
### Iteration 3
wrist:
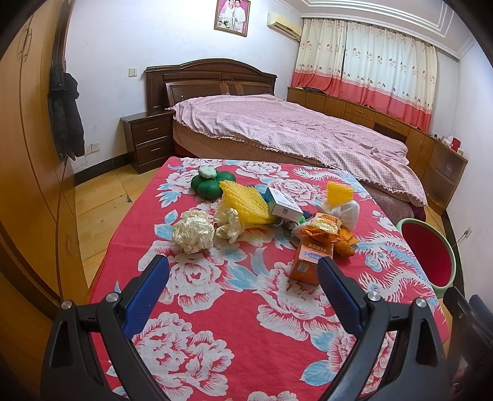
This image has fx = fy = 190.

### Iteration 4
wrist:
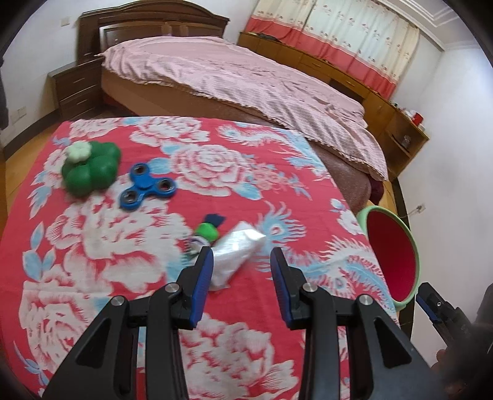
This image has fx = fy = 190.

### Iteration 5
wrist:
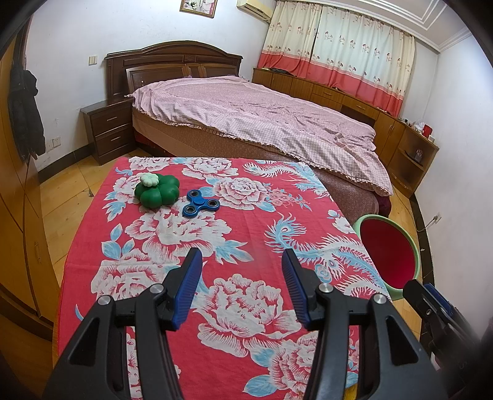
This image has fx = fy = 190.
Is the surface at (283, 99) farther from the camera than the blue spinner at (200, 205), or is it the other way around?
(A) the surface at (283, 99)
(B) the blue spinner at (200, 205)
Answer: A
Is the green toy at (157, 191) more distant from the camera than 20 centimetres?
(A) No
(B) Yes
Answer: B
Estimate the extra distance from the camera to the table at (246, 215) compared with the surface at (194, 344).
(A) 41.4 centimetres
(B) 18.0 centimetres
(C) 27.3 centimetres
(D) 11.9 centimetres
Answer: B
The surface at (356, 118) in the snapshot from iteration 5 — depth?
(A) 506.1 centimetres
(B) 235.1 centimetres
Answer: B
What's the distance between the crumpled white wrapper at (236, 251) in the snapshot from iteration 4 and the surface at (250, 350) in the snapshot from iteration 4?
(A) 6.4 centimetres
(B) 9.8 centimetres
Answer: B
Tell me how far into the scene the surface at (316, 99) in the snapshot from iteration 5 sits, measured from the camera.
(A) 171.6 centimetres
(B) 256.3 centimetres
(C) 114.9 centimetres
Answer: B
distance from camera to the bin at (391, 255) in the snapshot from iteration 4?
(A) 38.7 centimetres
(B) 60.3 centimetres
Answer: A
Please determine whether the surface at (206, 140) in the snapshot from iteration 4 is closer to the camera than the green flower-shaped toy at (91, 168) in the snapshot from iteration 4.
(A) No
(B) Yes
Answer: A
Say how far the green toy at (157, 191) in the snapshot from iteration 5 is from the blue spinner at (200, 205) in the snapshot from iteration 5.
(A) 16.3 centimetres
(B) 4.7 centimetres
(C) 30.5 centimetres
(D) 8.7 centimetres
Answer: D
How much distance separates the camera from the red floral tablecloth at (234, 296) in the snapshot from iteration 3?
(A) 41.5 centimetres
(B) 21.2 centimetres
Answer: B
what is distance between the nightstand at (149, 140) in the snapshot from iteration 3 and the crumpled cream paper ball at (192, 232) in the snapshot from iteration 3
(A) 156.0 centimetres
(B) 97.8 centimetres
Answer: A
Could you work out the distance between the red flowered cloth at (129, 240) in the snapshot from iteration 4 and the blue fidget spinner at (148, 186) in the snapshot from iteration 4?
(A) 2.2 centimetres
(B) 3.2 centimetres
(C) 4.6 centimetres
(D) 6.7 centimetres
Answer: D
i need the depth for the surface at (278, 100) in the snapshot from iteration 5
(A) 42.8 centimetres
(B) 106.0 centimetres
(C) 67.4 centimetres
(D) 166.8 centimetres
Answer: D
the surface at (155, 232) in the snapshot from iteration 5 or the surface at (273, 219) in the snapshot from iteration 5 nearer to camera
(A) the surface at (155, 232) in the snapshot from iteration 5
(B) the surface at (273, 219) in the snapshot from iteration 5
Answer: A
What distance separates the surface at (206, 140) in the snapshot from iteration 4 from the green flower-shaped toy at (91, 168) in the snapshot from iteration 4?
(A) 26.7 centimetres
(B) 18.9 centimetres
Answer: B
